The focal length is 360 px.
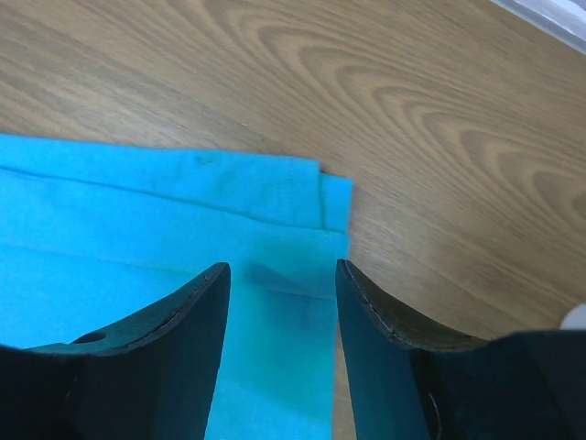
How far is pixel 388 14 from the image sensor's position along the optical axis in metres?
0.17

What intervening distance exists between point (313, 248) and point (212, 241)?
5.0 cm

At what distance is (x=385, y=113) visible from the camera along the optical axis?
0.18 metres

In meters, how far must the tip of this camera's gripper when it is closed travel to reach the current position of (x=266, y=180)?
0.05

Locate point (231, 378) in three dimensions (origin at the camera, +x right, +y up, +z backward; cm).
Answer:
(-3.3, -8.1, -18.7)

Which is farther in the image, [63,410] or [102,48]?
[102,48]

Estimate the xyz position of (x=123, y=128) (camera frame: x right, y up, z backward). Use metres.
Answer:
(-0.086, 0.047, -0.179)

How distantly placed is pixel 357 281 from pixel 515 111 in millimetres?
130

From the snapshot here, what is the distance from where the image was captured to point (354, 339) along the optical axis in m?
0.10

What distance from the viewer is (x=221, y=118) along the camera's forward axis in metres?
0.18

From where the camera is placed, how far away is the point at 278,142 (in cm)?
17.9

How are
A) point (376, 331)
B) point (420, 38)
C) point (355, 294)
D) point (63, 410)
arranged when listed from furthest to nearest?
point (420, 38) > point (355, 294) > point (376, 331) > point (63, 410)

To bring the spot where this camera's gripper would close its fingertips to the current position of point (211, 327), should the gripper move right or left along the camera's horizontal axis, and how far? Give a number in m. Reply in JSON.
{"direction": "left", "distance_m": 0.021}

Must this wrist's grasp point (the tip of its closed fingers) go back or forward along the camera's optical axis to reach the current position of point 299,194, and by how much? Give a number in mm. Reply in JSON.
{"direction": "forward", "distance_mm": 30}

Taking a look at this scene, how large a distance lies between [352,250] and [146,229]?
10.3cm

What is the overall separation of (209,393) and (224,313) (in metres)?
0.03

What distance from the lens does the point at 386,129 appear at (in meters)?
0.18

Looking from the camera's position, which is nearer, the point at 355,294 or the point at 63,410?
the point at 63,410

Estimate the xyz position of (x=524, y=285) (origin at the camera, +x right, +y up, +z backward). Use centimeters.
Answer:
(11.7, -3.2, -18.2)

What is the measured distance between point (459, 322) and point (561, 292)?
0.177 ft

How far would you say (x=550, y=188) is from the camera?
0.18 metres

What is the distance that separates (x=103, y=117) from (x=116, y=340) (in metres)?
0.14

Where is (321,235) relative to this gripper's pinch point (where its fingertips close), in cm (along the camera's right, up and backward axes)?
(1.9, 1.3, -3.0)

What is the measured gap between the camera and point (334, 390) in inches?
7.45

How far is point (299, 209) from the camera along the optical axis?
0.591 feet

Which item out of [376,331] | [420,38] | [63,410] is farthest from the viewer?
[420,38]

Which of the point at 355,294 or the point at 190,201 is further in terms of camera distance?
the point at 190,201
